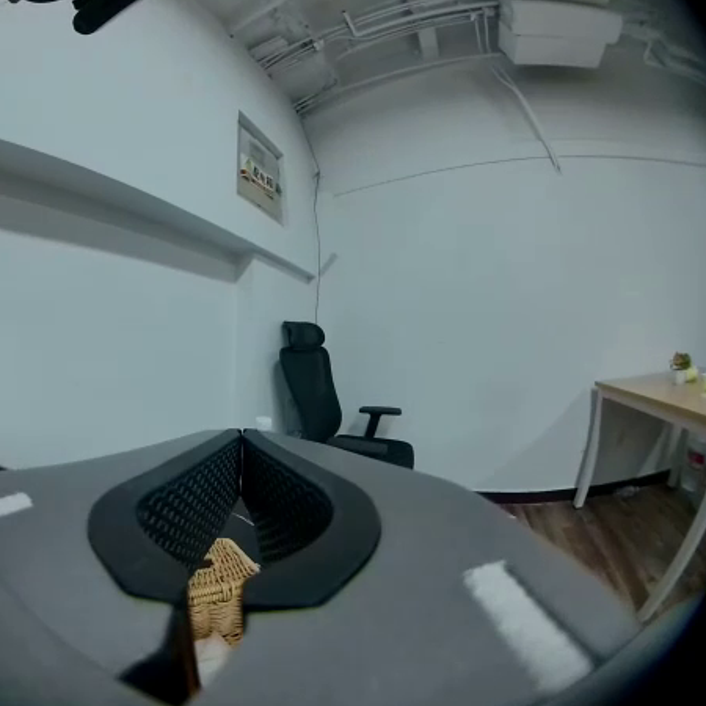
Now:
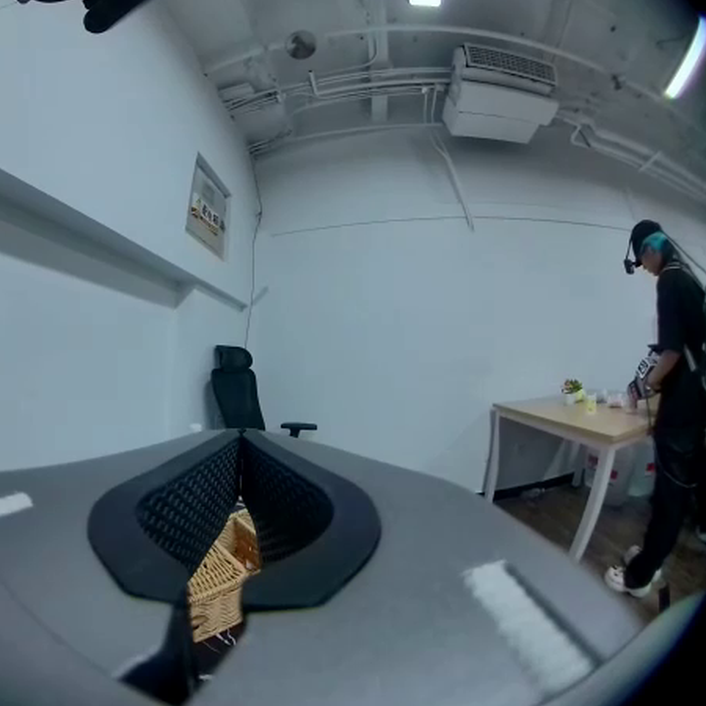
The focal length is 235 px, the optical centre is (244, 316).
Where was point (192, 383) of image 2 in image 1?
[259, 364]
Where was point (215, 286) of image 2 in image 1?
[277, 255]
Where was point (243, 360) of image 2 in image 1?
[315, 336]
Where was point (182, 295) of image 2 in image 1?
[242, 267]
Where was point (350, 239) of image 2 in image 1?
[425, 190]
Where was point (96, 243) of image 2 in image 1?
[139, 217]
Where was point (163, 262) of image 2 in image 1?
[217, 230]
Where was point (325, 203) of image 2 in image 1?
[389, 153]
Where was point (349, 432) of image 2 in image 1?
[435, 416]
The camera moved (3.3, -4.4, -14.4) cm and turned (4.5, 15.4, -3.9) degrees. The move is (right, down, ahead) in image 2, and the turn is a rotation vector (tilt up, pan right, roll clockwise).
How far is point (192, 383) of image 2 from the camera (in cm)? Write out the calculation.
Same point in image 1: (259, 364)
Lens distortion: small
Corrected for the turn = (259, 364) rotated by (-4.5, -15.4, 3.9) degrees = (191, 384)
Disparity in x = 191 - 192 = -1 px, too small to triangulate
Depth by eye ≈ 120.0 cm
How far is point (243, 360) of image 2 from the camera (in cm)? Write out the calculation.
Same point in image 1: (315, 336)
Lens distortion: small
Corrected for the turn = (315, 336) rotated by (-4.5, -15.4, 3.9) degrees = (248, 356)
Disparity in x = 248 - 243 = 5 px, too small to triangulate
Depth by eye ≈ 149.6 cm
